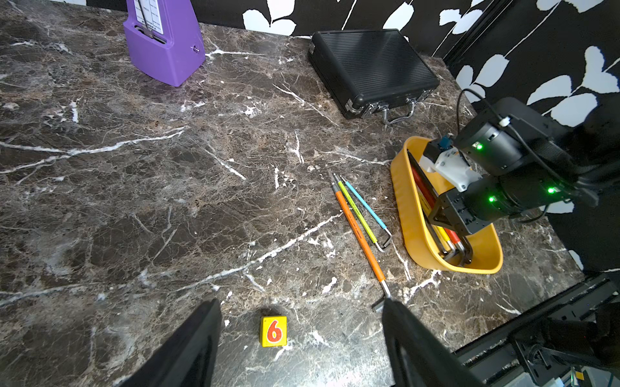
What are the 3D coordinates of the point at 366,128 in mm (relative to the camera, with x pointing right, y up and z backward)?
(140, 130, -500)

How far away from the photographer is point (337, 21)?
60.3cm

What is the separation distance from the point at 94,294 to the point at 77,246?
61 mm

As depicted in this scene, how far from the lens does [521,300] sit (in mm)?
424

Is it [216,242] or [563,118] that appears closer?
[216,242]

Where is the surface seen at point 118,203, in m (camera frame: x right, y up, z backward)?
(-0.257, -0.019, -0.298)

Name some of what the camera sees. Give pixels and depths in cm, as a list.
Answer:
- hex keys (358, 213): 39.0 cm

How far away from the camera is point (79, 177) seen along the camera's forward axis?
0.297 metres

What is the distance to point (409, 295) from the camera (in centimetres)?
36.1

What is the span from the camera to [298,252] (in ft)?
1.108

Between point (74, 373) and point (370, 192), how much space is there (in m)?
0.453

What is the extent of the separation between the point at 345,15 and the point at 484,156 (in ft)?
1.785

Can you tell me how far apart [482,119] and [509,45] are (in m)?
0.682

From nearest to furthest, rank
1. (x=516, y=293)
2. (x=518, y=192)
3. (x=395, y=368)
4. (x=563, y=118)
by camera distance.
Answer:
1. (x=395, y=368)
2. (x=518, y=192)
3. (x=516, y=293)
4. (x=563, y=118)

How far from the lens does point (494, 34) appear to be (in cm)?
68.9

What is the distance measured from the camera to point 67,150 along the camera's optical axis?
1.005 ft

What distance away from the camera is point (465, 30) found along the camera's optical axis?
0.743 meters

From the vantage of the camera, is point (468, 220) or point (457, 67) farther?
point (457, 67)
